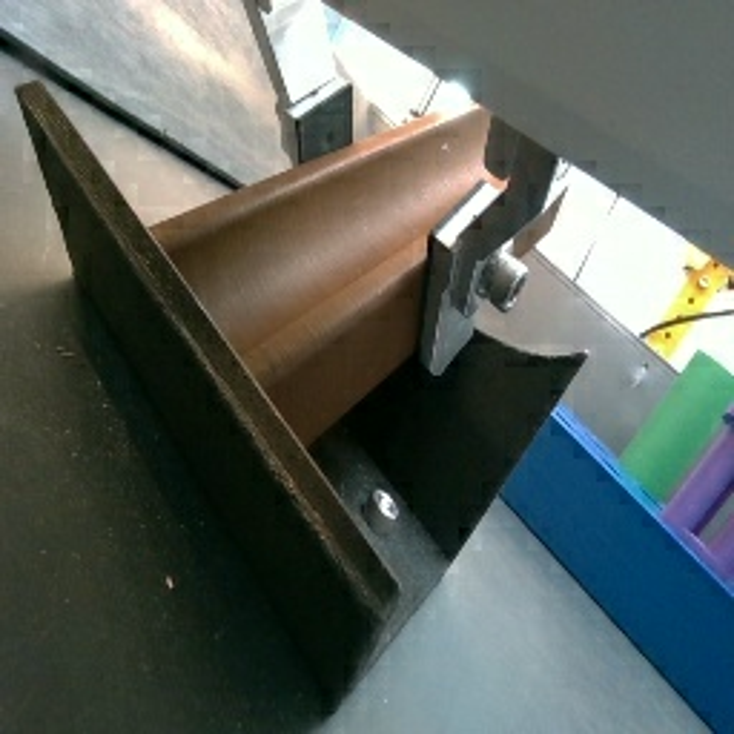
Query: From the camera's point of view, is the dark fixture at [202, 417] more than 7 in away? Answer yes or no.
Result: no
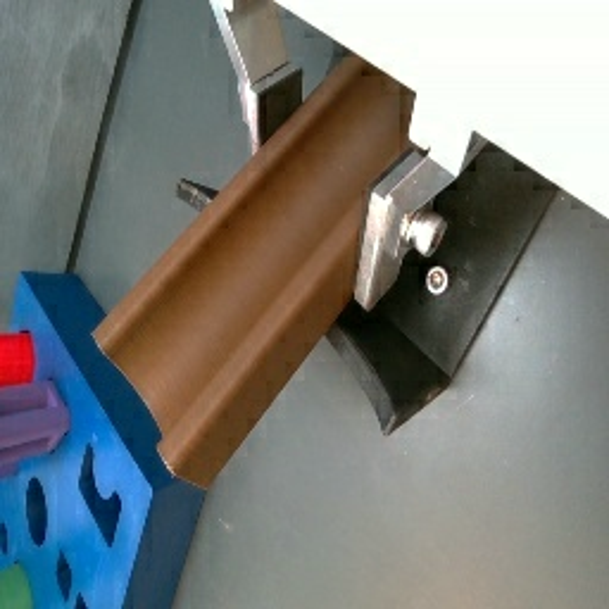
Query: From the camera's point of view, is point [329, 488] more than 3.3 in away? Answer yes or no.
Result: yes
